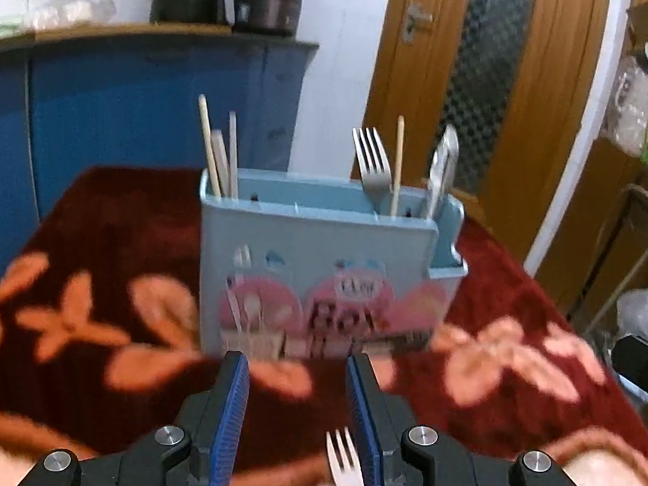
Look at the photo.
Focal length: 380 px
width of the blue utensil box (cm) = 13
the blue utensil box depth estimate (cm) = 23
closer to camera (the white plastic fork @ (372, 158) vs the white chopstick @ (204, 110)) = white chopstick
